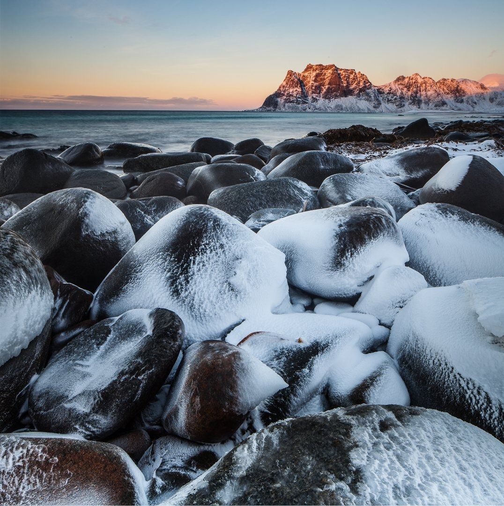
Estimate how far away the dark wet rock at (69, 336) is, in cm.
164.2
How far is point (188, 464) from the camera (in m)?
1.169
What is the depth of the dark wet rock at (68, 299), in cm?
174.1
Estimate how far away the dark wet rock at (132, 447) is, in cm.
123.2
